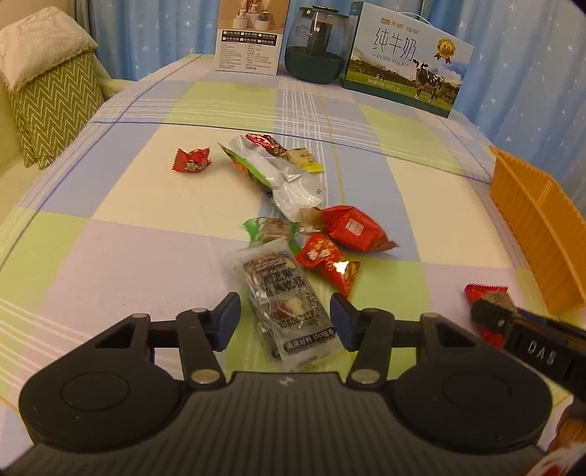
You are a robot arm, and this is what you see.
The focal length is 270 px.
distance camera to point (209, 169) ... 10.2in
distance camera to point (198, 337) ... 3.1in
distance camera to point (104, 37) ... 31.6in
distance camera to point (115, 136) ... 11.0in
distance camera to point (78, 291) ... 5.9in
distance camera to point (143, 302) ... 6.2in
